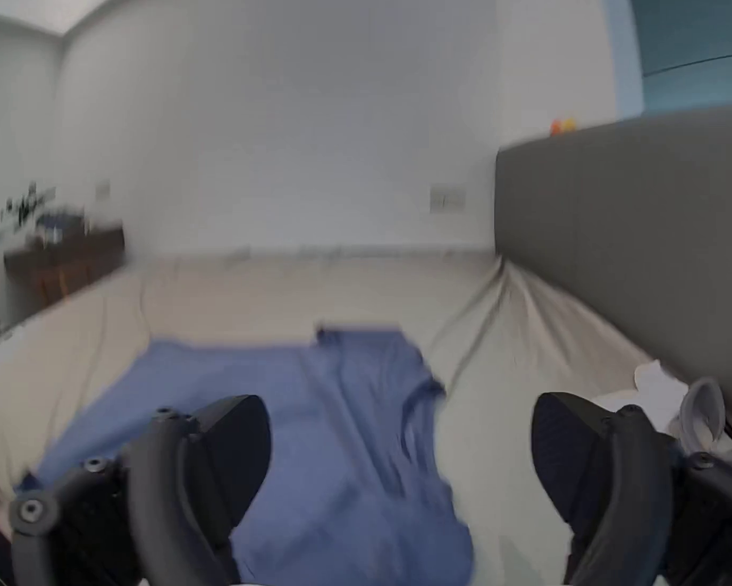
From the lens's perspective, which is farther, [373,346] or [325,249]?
[325,249]

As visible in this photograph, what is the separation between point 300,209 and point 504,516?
4.813 ft

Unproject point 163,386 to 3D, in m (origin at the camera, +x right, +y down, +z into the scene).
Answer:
(-0.436, 0.206, 0.543)

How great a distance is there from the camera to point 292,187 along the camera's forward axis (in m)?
1.433

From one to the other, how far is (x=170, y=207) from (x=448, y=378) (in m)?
1.731

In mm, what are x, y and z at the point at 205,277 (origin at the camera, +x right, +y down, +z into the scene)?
(-735, -57, 1265)

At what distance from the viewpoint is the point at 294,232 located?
4.962 feet

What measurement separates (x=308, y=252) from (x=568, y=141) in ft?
4.157

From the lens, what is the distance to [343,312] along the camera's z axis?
855 mm

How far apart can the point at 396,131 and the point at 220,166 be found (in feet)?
3.079

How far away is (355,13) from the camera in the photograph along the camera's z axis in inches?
42.52

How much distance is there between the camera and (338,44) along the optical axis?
1153 millimetres

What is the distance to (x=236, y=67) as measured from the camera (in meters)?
1.206

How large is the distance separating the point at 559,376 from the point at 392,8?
1717 mm

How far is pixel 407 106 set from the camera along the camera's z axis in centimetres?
125.9

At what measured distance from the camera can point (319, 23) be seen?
1110 millimetres

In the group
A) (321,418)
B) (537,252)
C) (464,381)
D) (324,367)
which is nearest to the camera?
(321,418)

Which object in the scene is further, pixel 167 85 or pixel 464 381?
pixel 167 85

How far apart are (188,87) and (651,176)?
201.6cm

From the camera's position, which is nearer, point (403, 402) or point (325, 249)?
point (403, 402)

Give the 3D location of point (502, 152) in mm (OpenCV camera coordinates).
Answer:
(611, -634, 1167)

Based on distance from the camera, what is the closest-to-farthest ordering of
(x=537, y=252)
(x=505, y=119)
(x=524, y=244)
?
1. (x=537, y=252)
2. (x=524, y=244)
3. (x=505, y=119)

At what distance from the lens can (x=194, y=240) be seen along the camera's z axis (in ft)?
5.087
